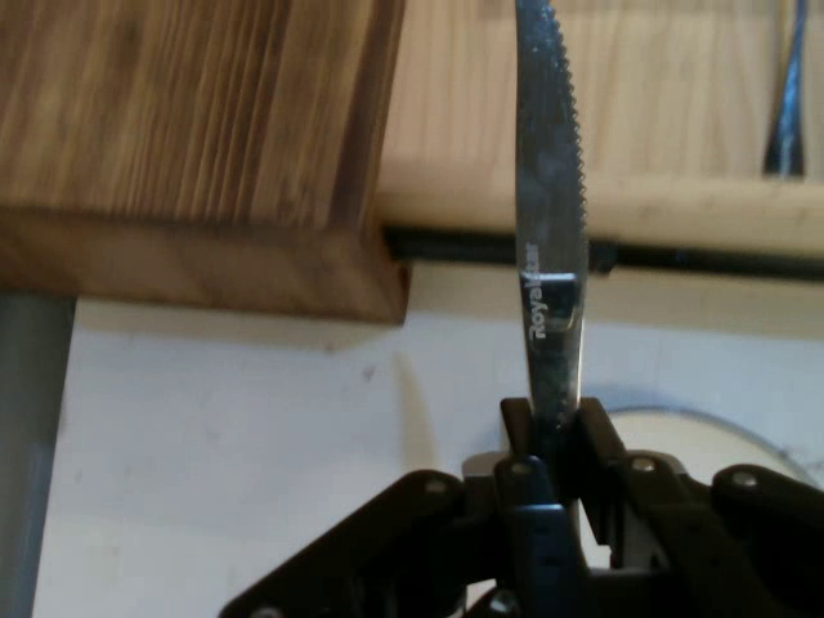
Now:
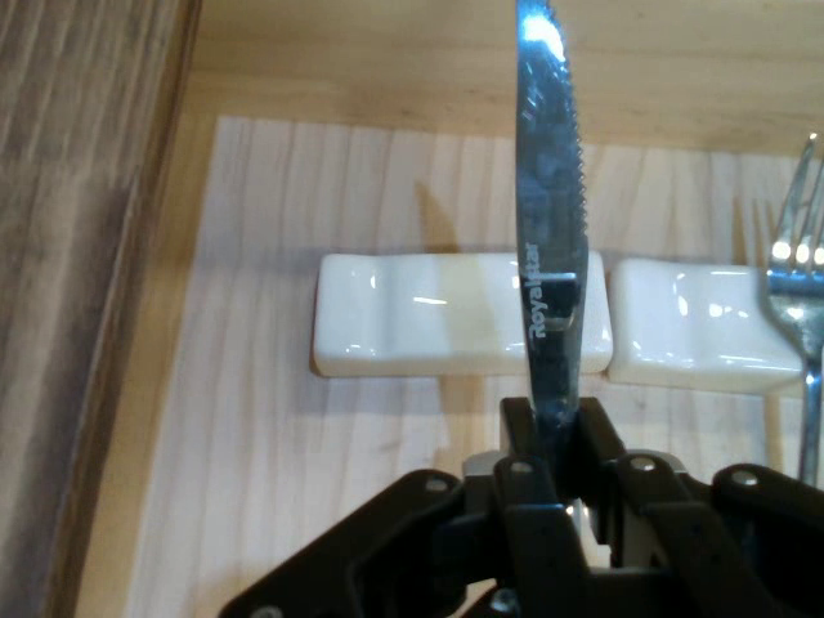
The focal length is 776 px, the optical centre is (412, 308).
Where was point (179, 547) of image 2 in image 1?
[411, 93]
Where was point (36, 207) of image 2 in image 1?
out of view
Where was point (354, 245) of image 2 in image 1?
out of view
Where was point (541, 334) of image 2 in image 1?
moved
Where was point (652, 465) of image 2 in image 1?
on the gripper
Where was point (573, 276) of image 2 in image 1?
moved
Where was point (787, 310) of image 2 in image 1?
out of view
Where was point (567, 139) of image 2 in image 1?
moved
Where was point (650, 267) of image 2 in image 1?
out of view
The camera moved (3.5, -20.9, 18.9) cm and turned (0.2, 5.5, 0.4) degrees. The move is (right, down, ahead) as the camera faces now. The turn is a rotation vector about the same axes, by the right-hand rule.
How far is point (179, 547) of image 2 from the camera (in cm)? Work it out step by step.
Same point in image 1: (411, 93)
Lens distortion: small
Without the rotation = (411, 93) rotated by (-0.2, -5.5, -0.4) degrees = (335, 95)
Shift in y = 95 − 547 = -452 px
Pixels from centre = 95 − 308 = -213 px
Depth = (focal length × move down − pixels from centre × move ahead) / shift = (776 × (-20.9) − (-213) × 18.9) / (-452) = (-16218.4 − (-4025.7)) / (-452) = -12192.7 / (-452) = 27.0 cm
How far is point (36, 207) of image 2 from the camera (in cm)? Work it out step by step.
Same point in image 1: out of view, so can't triangulate
Depth ≈ 19.3 cm
